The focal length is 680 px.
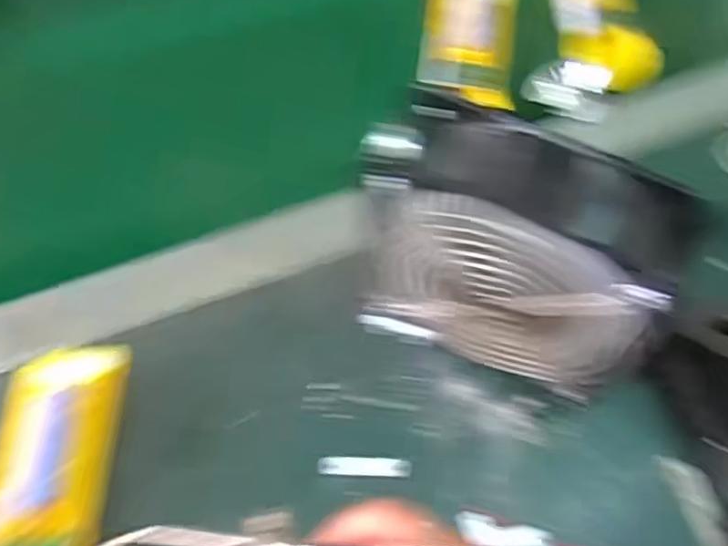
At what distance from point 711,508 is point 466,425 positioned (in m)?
0.146

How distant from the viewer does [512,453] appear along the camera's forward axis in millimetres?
382

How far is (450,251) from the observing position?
1.037ft

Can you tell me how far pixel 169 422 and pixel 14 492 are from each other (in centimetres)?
8.4

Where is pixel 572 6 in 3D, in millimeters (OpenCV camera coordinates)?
(165, -208, 535)

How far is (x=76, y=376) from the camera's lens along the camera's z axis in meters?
0.375

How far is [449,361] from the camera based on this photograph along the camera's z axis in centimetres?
40.6

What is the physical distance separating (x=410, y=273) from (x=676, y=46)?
570 millimetres

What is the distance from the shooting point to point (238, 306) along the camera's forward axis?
1.386 feet

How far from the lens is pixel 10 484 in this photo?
34.8 cm

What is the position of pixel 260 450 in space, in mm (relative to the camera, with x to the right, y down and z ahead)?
(-60, 105, 398)

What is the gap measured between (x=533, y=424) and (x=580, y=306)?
0.111m

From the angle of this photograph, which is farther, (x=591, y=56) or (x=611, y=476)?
(x=591, y=56)

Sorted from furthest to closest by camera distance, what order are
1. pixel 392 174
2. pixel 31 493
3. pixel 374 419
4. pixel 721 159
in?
pixel 721 159 → pixel 374 419 → pixel 31 493 → pixel 392 174

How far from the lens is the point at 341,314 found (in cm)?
41.9

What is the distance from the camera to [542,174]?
0.292 metres

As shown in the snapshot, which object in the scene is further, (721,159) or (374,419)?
(721,159)

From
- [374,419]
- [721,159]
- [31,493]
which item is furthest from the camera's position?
[721,159]

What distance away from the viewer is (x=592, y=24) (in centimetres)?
52.6

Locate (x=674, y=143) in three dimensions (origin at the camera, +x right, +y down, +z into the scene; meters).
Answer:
(0.236, -0.098, 0.499)

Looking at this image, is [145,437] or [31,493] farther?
[145,437]

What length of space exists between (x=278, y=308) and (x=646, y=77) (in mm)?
328
